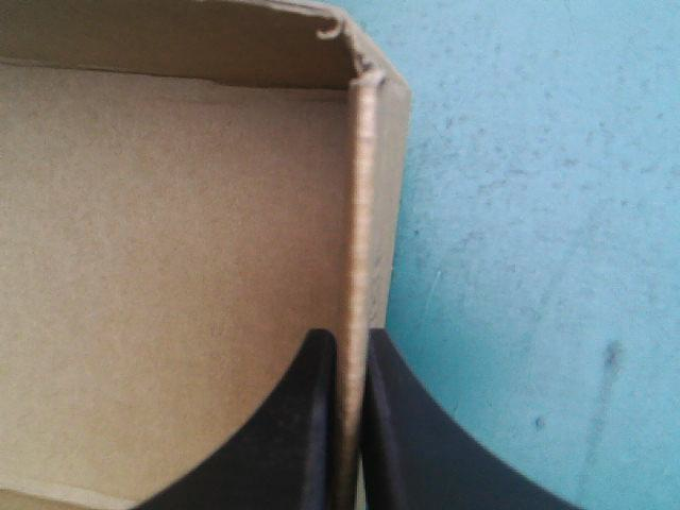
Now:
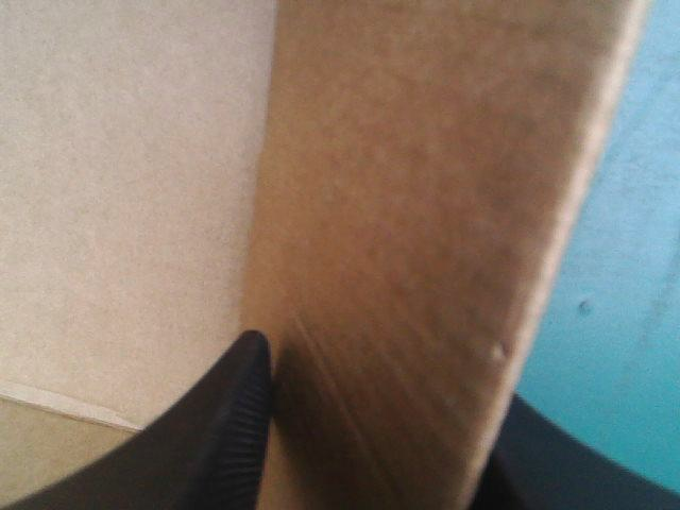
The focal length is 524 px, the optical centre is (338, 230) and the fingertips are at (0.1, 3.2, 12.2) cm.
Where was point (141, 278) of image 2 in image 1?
[159, 375]
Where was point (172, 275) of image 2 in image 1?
[185, 369]
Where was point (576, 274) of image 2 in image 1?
[530, 393]
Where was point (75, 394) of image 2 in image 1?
[103, 489]
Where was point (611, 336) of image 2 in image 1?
[564, 449]
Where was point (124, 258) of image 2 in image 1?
[145, 357]
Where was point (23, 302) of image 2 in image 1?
[60, 405]
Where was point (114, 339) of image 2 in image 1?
[137, 433]
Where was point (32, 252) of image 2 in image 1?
[68, 359]
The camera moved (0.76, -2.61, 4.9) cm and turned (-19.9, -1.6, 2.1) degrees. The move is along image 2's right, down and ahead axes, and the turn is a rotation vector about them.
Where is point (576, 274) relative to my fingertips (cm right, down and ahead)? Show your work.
In image 1: (530, 393)
Lens distortion: small
Without the rotation = (530, 393) rotated by (19.9, 1.6, -2.1) degrees = (541, 200)
Disparity in y = 200 − 274 = -74 px
Pixels from centre = 200 − 230 = -30 px
Depth = (focal length × move down − pixels from centre × move ahead) / disparity = (524 × (-2.61) − (-30) × 4.9) / (-74) = (-1367.64 − (-147)) / (-74) = -1220.64 / (-74) = 16.5 cm
Right of the camera = (x − centre x) × depth / focal length = (576 − 338) × 16.5 / 524 = 7.5 cm
Down from the camera = (y − centre y) × depth / focal length = (274 − 230) × 16.5 / 524 = 1.4 cm
From the fingertips = (right, down, depth) − fingertips = (7.5, 1.4, 16.5) − (0.1, 3.2, 12.2) = (7.4, -1.8, 4.3) cm
Between the fingers? no
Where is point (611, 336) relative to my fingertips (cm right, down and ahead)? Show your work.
In image 1: (564, 449)
Lens distortion: small
Without the rotation = (564, 449) rotated by (19.9, 1.6, -2.1) degrees = (568, 249)
Disparity in y = 249 − 336 = -87 px
Pixels from centre = 249 − 230 = 19 px
Depth = (focal length × move down − pixels from centre × move ahead) / disparity = (524 × (-2.61) − 19 × 4.9) / (-87) = (-1367.64 − 93.1) / (-87) = -1460.74 / (-87) = 16.8 cm
Right of the camera ≈ 8.6 cm
Down from the camera ≈ 3.4 cm
From the fingertips = (right, down, depth) − fingertips = (8.6, 3.4, 16.8) − (0.1, 3.2, 12.2) = (8.5, 0.2, 4.6) cm
Between the fingers? no
